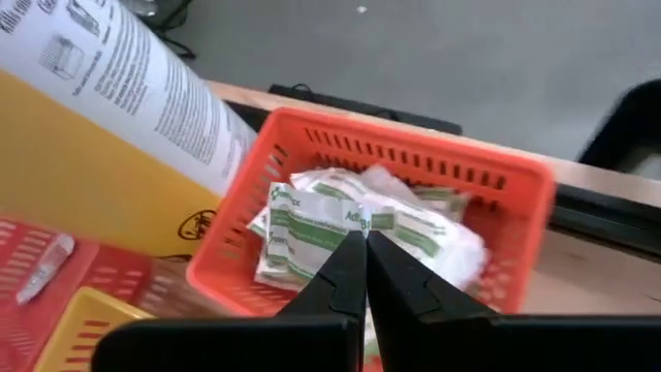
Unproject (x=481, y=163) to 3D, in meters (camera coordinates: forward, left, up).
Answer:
(0.154, -0.067, 0.010)

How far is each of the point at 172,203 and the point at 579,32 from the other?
4.707 ft

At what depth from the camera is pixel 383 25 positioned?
4.655 ft

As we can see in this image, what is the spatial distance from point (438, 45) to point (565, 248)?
128.1 cm

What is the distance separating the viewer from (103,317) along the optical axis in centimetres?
20.6

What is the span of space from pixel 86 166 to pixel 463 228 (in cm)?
15.9

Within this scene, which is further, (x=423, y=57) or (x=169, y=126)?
(x=423, y=57)

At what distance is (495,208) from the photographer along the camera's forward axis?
17.9cm

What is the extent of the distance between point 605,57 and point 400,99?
0.665 meters

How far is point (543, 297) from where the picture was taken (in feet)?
0.557

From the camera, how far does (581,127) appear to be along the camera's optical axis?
1010mm

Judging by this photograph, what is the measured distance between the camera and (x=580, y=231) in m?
0.171

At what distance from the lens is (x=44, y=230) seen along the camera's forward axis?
296mm

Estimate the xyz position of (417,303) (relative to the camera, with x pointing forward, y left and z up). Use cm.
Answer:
(6.2, -1.5, -2.2)

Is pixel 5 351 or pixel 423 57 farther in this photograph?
pixel 423 57

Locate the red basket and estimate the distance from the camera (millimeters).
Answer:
(516, 186), 153 millimeters

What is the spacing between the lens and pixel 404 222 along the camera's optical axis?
0.540 feet

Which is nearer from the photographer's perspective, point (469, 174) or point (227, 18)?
point (469, 174)
